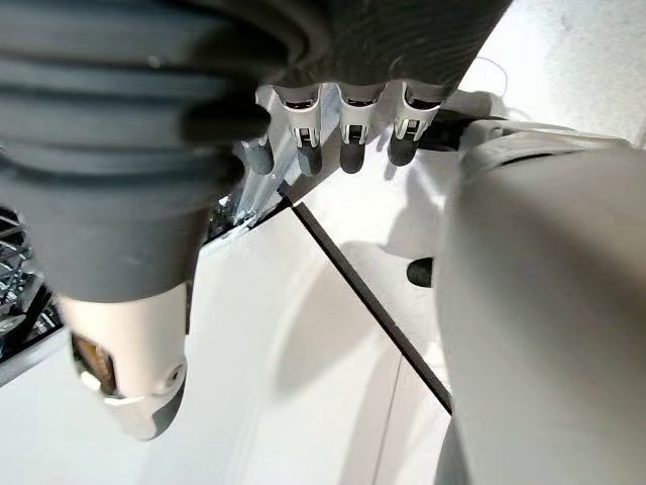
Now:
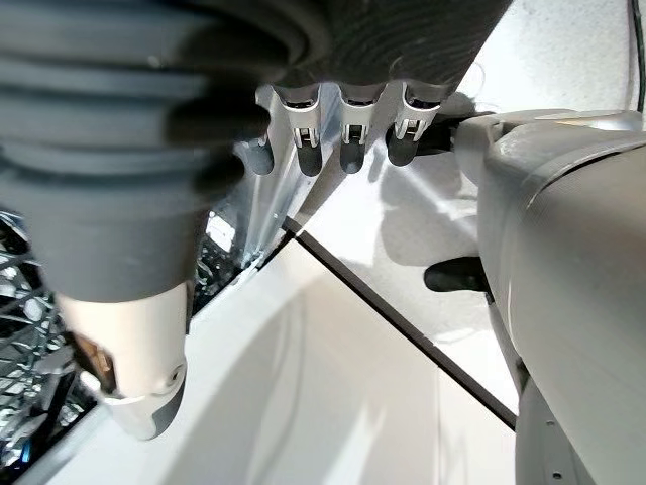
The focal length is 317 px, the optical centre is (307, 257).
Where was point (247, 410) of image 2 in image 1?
[215, 353]
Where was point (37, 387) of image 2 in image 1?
[20, 289]
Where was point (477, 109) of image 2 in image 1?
[491, 113]
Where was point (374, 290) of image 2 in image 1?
[358, 273]
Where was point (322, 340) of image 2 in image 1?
[298, 306]
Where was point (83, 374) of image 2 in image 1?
on the gripper
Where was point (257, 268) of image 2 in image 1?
[249, 227]
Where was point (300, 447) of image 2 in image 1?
[257, 394]
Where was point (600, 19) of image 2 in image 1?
[631, 50]
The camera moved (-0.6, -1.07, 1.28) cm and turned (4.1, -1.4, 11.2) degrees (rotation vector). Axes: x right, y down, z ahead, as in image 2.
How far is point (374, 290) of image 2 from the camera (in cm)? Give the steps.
Match in image 1: (358, 273)
Lens distortion: small
Without the rotation = (358, 273) rotated by (-4.1, 1.4, -11.2) degrees = (371, 285)
Disparity in y = 285 − 290 = -5 px, too small to triangulate
Depth ≈ 69.7 cm
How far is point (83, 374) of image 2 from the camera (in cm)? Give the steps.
Match in image 1: it moves with the camera, so can't triangulate
Depth ≈ 7.1 cm
